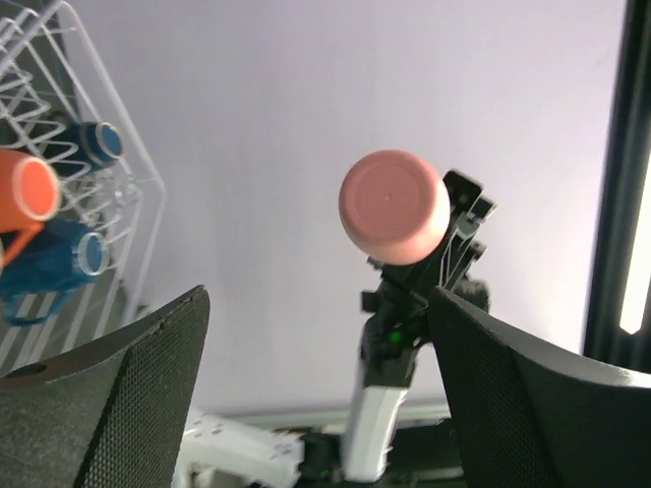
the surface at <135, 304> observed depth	31.5 in.
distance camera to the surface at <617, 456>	2.1 in.
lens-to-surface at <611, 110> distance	28.2 in.
